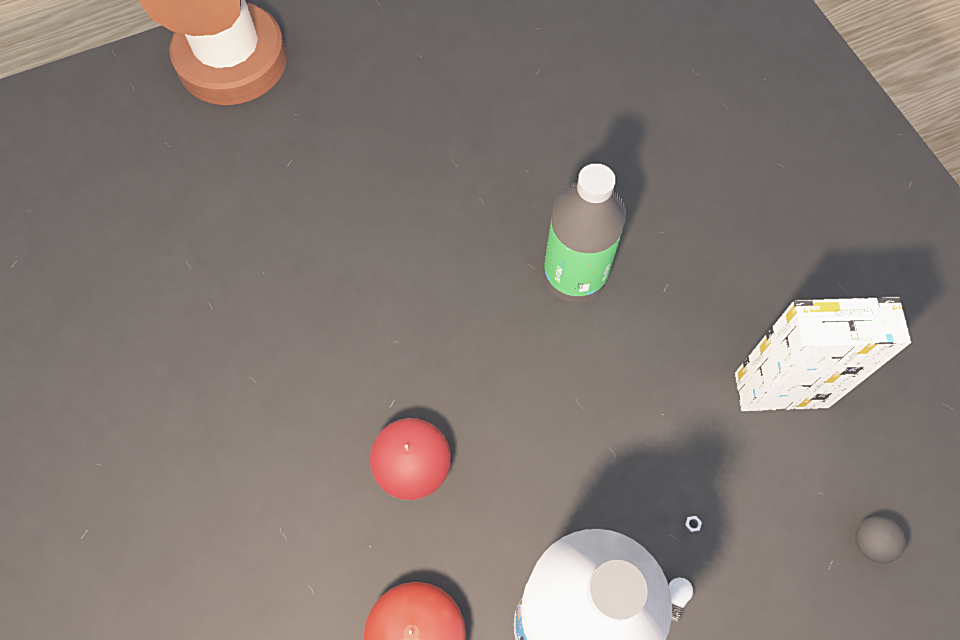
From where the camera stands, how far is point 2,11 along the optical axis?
186.8 centimetres

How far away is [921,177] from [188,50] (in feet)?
2.643

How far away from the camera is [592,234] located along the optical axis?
28.74 inches

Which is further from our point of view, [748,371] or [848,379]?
[748,371]

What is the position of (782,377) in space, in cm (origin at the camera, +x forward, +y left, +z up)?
(71.5, -25.6, -4.9)

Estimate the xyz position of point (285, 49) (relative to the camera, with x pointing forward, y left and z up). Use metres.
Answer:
(0.963, 0.221, 0.307)

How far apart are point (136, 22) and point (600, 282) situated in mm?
1484

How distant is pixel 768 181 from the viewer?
904 millimetres

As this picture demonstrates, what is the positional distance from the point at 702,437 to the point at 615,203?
23.9 centimetres

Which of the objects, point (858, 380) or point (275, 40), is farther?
point (275, 40)

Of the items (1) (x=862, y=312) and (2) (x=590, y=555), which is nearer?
(2) (x=590, y=555)

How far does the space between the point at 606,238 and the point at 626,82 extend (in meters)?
0.301

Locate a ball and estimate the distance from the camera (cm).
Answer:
(880, 539), 71.9 cm

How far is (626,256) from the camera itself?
34.19 inches

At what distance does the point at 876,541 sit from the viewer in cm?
72.0

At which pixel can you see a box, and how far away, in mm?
[821,352], 662 mm

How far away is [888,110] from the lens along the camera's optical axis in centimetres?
94.0

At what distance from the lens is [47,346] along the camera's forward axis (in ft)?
2.725

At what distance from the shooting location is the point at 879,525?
28.55 inches
